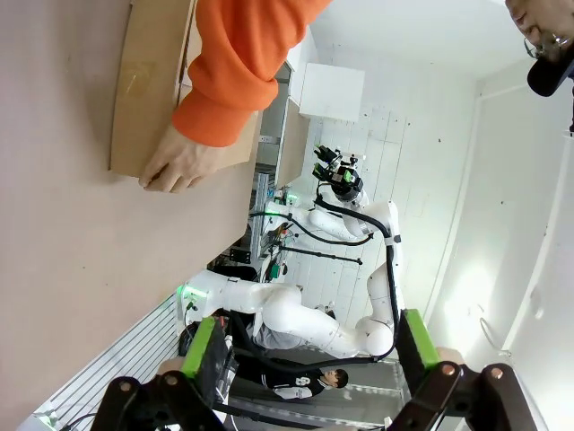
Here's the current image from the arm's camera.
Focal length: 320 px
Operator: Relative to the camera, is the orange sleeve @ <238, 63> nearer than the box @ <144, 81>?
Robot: yes
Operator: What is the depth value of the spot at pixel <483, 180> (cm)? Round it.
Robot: approx. 281cm
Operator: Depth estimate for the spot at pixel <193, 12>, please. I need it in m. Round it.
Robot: approx. 0.32m
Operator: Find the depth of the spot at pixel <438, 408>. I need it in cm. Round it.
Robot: approx. 8cm
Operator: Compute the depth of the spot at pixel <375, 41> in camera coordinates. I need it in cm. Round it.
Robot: approx. 271cm
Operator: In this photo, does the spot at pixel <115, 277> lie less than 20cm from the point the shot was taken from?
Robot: no
